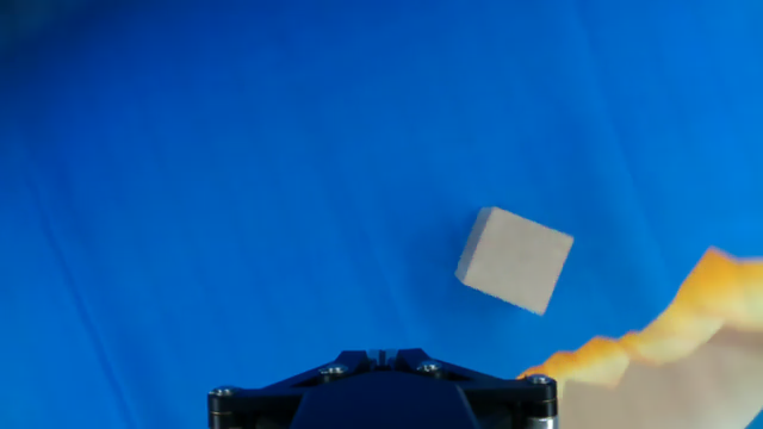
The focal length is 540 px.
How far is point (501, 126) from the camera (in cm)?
43.1
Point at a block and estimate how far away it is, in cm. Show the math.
Location: (515, 250)
Opposite edges: (497, 297), (528, 219)
Apparent span = sqrt((528 - 497)**2 + (297 - 219)**2) = 84 px
Actual span ~ 5.8 cm
Distance from the camera = focal length * actual span / apparent span = 540 * 5.8 / 84 = 37.3 cm
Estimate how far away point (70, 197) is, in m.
0.455
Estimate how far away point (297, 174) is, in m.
0.442
